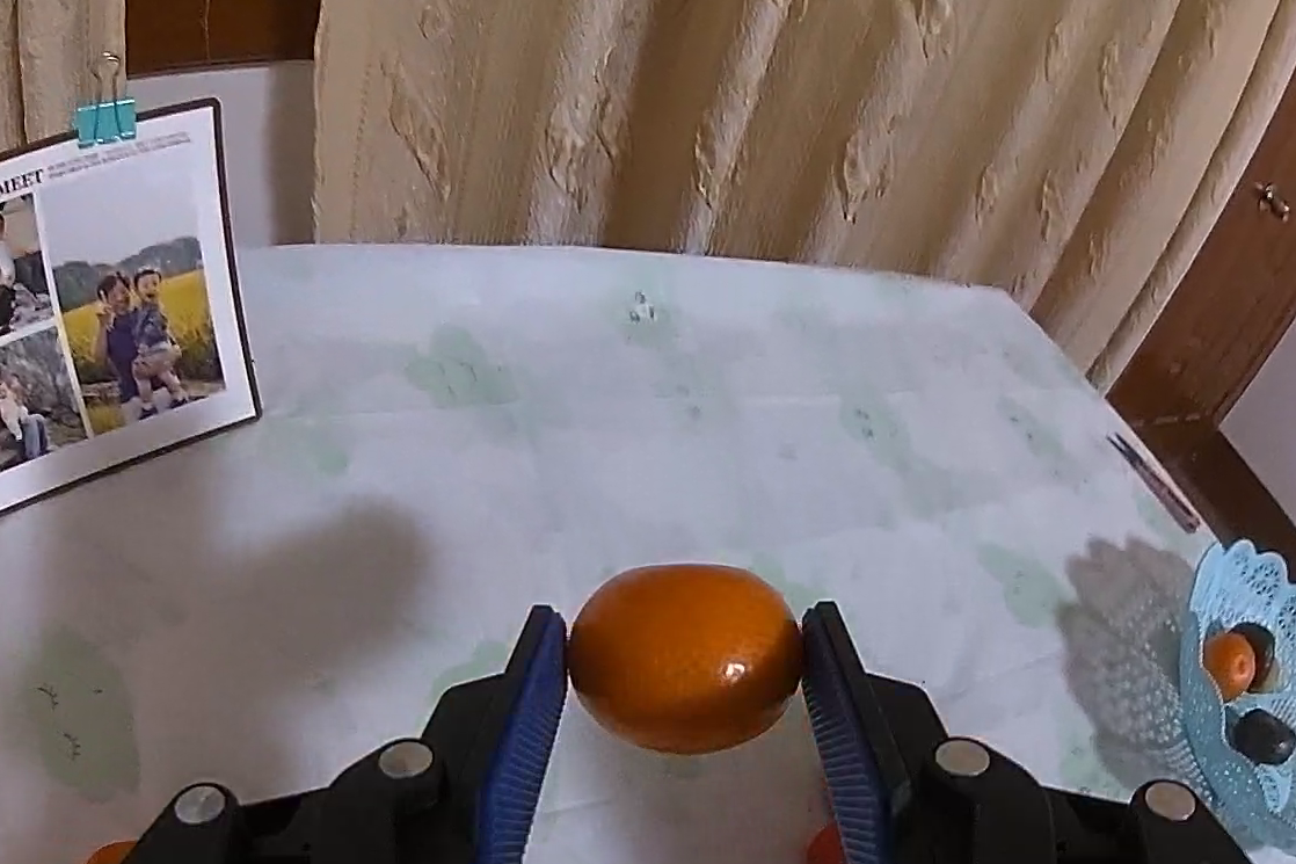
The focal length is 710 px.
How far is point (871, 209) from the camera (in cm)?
81.9
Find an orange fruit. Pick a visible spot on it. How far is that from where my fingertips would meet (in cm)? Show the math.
Where the fingertips would meet: at (683, 627), depth ≈ 13.1 cm
Orange fruit: at (681, 656), depth ≈ 10.5 cm
Ahead = object depth - fingertip depth = 10.5 - 13.1 = -2.6 cm
Right of the fingertips ≈ 0.0 cm
Down from the fingertips ≈ -0.2 cm
Distance = √(ahead² + right² + down²) = √((-2.6)² + 0.0² + (-0.2)²) = 2.6 cm
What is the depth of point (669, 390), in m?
0.370
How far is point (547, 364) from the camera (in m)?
0.359
